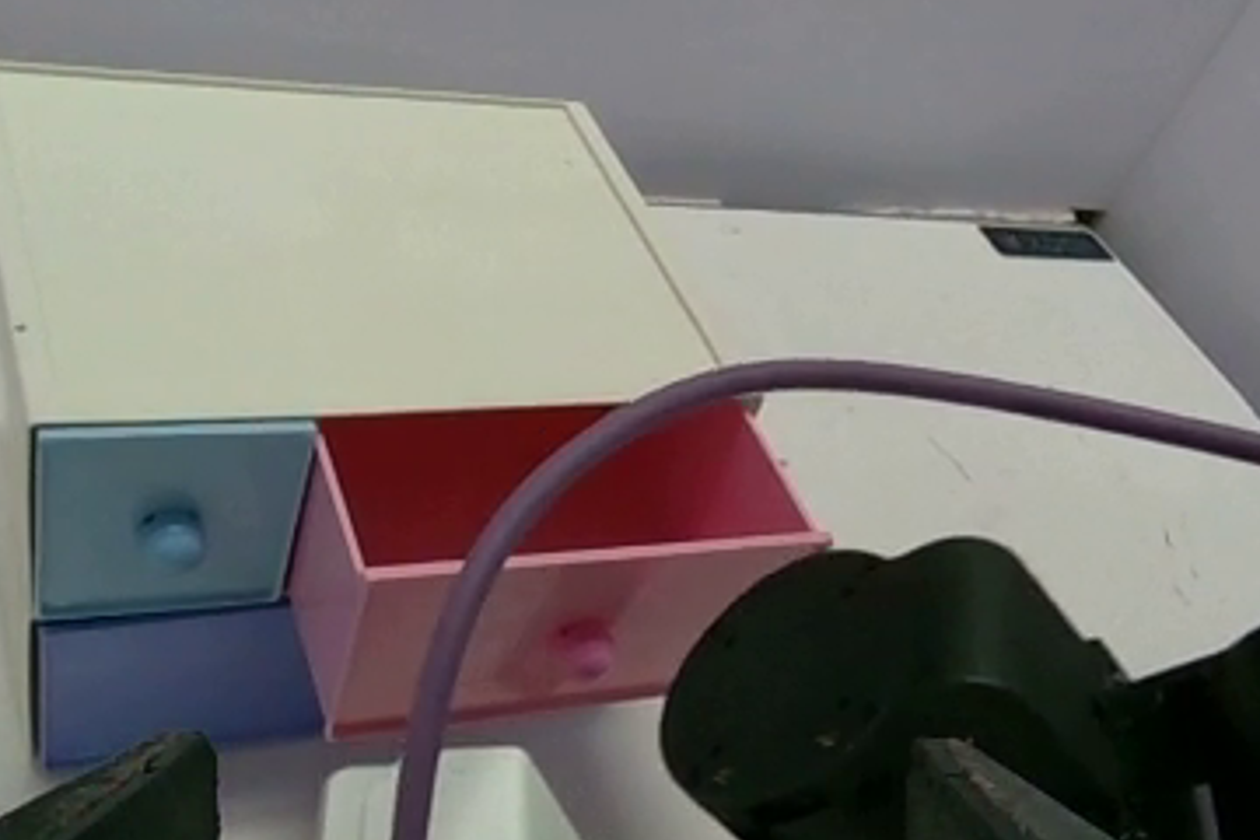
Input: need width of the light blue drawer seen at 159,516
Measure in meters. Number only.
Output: 0.073
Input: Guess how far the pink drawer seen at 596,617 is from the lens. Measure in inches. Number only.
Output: 16.2
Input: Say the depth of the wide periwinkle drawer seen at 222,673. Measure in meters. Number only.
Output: 0.461
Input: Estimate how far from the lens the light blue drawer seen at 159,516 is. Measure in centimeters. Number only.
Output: 39.1
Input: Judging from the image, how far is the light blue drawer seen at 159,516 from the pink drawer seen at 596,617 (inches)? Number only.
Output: 5.1
